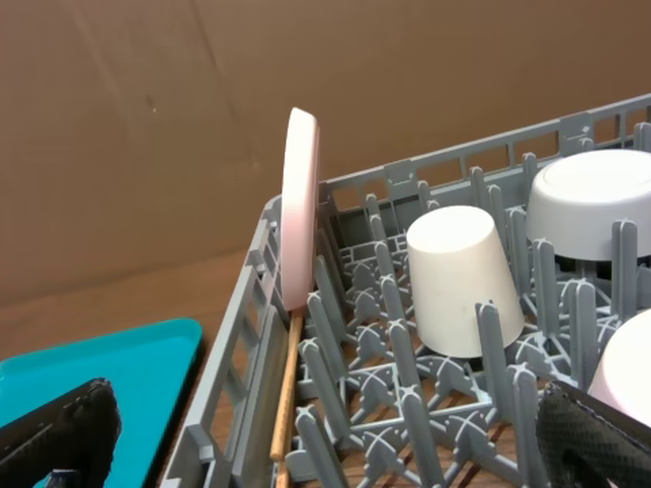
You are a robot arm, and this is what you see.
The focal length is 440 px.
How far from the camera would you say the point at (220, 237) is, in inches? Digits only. 26
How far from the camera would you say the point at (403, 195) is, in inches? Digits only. 19
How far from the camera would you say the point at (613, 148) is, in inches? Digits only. 18
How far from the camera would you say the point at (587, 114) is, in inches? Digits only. 18
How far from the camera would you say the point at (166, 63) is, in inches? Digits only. 21
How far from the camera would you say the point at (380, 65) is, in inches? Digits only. 21
